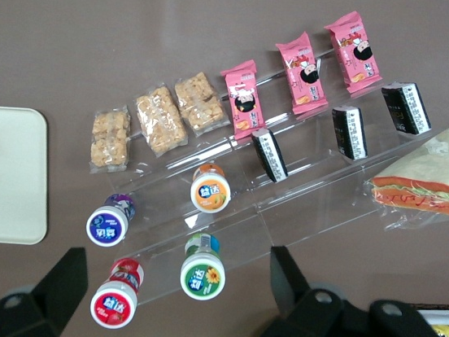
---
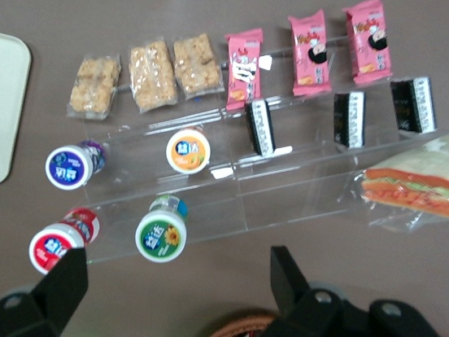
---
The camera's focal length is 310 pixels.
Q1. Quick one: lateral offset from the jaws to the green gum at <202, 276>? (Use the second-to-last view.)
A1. right: 1.1 cm

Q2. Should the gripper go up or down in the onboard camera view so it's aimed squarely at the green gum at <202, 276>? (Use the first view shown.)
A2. down

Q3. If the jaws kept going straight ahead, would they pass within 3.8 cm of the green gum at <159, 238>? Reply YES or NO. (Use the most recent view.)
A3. NO

